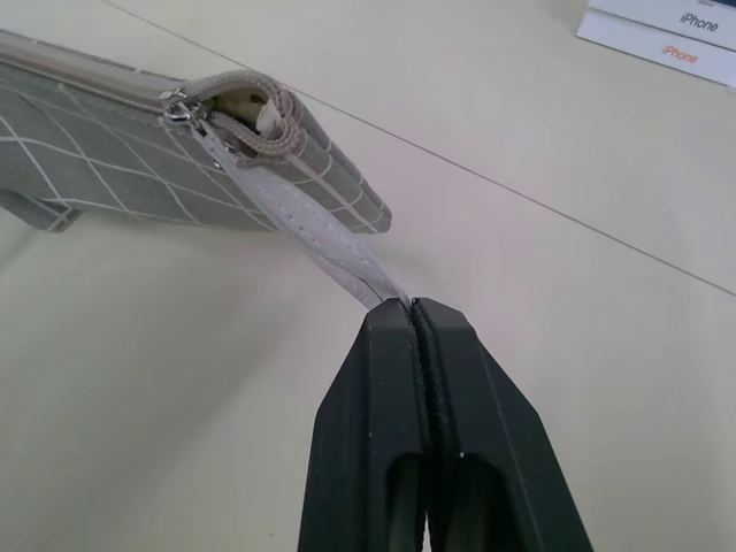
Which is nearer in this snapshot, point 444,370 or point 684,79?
point 444,370

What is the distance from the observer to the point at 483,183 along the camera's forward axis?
0.282 metres

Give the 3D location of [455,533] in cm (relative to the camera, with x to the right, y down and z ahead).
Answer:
(1.3, 3.6, 6.2)

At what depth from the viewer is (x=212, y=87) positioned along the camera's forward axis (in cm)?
9.8

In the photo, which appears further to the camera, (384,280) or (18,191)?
(18,191)

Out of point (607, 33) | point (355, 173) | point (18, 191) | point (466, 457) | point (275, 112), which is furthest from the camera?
point (607, 33)

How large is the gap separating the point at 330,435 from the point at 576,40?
41.6 centimetres

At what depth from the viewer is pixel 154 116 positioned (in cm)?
10.5

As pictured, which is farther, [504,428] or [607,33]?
[607,33]

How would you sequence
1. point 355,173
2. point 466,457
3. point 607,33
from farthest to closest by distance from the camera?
point 607,33 > point 355,173 > point 466,457

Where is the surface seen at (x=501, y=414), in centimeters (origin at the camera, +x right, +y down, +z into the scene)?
(1.9, 1.9, 6.3)

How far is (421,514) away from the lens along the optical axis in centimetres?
6.1

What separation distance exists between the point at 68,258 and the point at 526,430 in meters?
0.250

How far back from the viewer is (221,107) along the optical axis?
3.99 inches

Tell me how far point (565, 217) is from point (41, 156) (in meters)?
0.269

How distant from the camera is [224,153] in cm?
10.2

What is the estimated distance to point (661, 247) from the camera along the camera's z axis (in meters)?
0.267

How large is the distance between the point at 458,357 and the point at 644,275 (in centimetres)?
23.7

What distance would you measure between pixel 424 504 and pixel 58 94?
133mm

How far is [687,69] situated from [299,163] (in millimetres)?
368

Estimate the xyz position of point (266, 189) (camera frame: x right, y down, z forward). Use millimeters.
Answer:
(-23, -20, 107)

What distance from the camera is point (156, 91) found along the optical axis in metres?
0.101

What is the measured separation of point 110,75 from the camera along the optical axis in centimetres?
10.6
